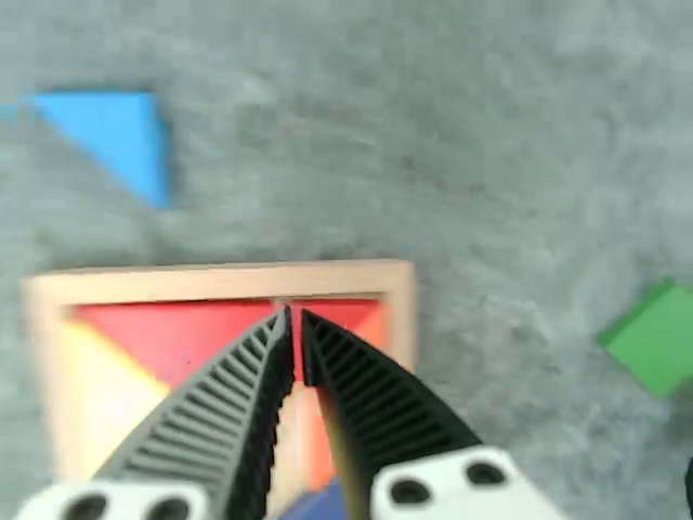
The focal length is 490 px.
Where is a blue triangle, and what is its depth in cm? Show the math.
Position in the image: (116, 125)
Endpoints: (96, 158), (148, 94)
Size in the image = sqrt((148 - 96)^2 + (158 - 94)^2) = 82 px
True size ≈ 2.5 cm
Distance = focal length * true size / size in the image = 490 * 2.5 / 82 = 14.9 cm
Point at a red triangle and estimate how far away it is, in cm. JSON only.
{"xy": [171, 336], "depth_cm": 15.8}
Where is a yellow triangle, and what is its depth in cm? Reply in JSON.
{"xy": [116, 392], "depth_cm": 16.0}
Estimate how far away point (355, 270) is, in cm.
16.4
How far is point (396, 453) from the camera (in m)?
0.082
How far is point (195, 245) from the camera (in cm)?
16.3
